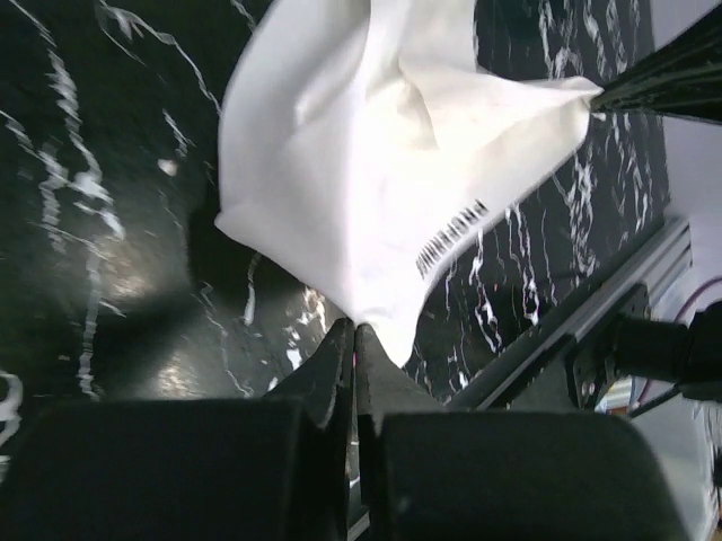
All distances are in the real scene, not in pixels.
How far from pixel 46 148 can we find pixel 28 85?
2.2 centimetres

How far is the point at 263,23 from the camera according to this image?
0.212m

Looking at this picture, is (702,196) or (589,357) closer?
(589,357)

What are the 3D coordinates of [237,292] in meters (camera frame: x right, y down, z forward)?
(-0.059, 0.008, 0.208)

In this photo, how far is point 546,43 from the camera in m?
0.382

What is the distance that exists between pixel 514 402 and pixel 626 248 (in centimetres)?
27.2

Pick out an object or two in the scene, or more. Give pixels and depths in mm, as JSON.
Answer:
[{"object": "cloth", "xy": [372, 169], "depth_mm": 214}]

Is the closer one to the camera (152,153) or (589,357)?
(152,153)

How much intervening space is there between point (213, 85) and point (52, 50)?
60mm

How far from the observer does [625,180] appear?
19.59 inches

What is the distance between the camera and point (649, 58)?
220mm

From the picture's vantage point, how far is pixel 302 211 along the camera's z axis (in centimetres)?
17.5

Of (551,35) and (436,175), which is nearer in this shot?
(436,175)

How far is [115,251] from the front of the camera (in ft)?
0.574

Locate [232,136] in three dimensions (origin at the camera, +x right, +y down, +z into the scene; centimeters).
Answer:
(-5.8, -6.2, 19.7)

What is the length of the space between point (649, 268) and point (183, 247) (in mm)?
569

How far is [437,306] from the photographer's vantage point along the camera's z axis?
0.298 m

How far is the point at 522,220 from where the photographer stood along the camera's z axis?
0.363 metres
